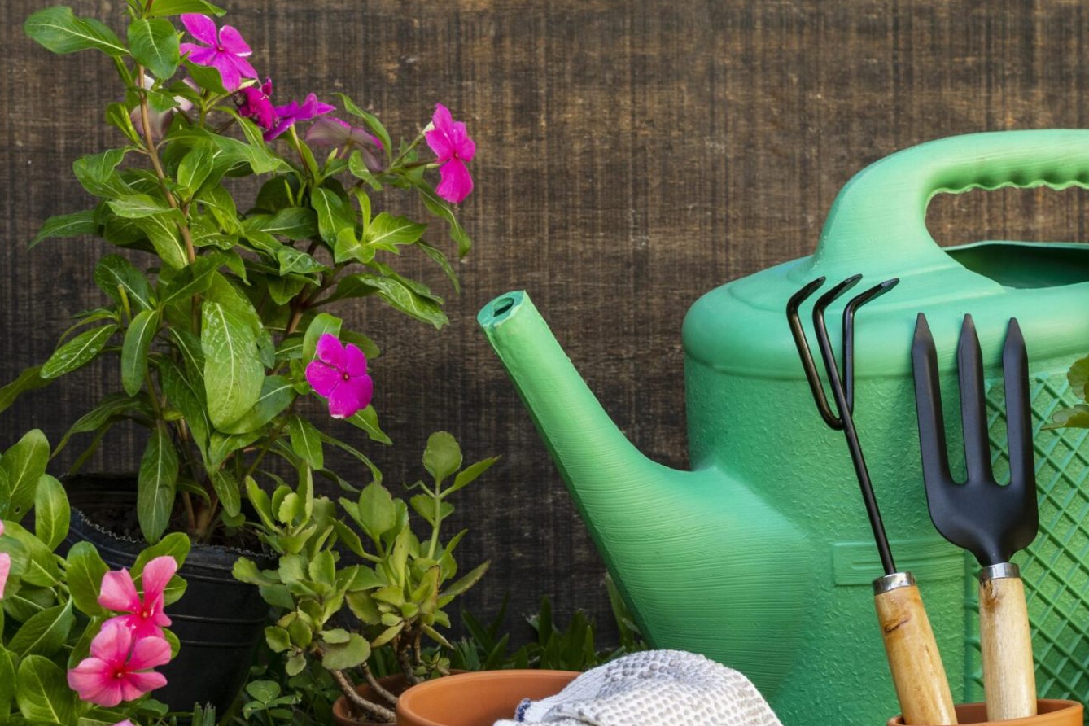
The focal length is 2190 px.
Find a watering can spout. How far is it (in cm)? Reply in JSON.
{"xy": [649, 503], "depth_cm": 128.2}
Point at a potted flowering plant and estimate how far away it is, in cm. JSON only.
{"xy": [234, 288], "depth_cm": 131.4}
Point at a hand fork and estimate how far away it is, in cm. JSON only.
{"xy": [984, 503], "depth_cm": 122.8}
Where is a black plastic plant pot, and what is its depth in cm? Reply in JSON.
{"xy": [202, 607], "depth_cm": 135.8}
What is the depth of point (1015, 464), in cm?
123.6
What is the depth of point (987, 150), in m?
1.329
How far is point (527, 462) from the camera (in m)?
1.642
